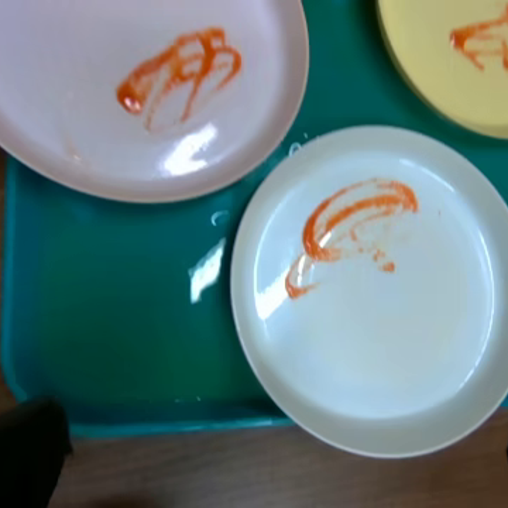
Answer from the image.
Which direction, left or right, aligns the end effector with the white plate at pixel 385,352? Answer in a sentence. With the gripper as reference, the white plate at pixel 385,352 sits to the right.
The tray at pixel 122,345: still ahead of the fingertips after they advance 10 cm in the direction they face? Yep
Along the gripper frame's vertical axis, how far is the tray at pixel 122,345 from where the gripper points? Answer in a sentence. In the gripper's own frame, the vertical correction needed to align with the tray at pixel 122,345 is 7.9 cm down.
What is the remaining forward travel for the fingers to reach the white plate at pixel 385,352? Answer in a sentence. Measured along the approach axis, the fingertips are short of the white plate at pixel 385,352 by 15.5 cm.
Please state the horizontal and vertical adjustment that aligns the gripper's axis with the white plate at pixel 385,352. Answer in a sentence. The alignment correction needed for the white plate at pixel 385,352 in the gripper's own frame is 6.0 cm right and 10.4 cm down.
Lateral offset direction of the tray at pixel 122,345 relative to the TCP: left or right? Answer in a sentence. Aligning the TCP with the tray at pixel 122,345 requires a shift to the left.
